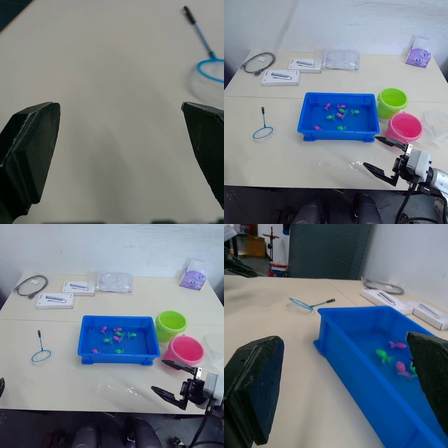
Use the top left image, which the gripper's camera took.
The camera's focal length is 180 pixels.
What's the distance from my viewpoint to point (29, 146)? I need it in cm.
6.2 cm.
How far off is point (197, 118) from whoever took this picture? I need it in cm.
8.3 cm.
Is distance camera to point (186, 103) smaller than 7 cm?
No.
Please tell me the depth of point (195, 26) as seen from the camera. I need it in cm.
24.6 cm.
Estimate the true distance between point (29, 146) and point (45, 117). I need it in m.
0.018 m.
